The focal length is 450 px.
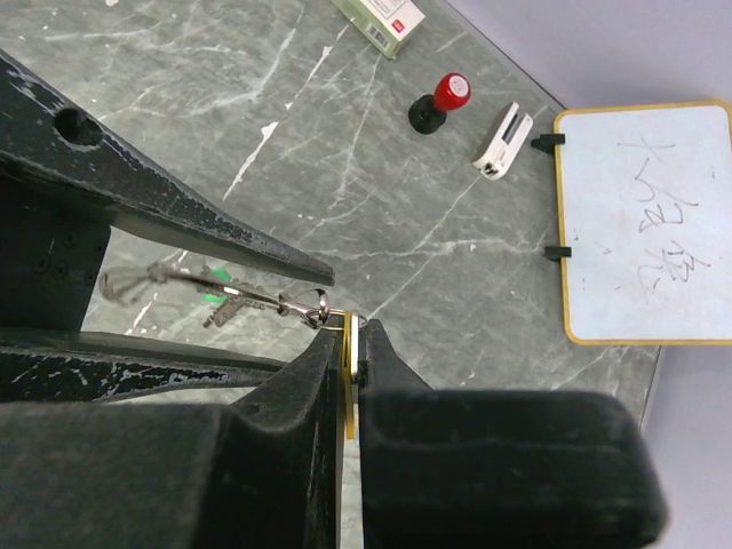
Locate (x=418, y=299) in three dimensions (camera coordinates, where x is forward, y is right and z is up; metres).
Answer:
(0.493, 0.047, -0.030)

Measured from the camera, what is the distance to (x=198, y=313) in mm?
399

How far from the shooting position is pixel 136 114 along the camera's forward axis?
0.40 meters

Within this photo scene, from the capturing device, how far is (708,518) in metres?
0.53

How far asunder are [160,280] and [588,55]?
57.5 cm

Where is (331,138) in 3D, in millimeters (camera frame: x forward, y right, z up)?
(478, -46, 140)

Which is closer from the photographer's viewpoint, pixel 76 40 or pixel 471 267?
pixel 76 40

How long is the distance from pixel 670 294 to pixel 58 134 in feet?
2.00

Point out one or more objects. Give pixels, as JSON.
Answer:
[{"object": "flat yellow key", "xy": [348, 382]}, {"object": "silvery wire keyring", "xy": [270, 300]}]

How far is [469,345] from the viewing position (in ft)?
1.68

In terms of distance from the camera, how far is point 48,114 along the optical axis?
0.09 m

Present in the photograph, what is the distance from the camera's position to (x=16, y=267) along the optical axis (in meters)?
0.11

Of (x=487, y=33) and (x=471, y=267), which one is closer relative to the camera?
(x=471, y=267)

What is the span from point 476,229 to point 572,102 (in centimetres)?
27.7

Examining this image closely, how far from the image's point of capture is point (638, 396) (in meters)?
0.61

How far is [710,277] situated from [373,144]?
0.43m

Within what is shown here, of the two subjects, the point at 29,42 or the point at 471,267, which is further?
the point at 471,267

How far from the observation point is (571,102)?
648mm
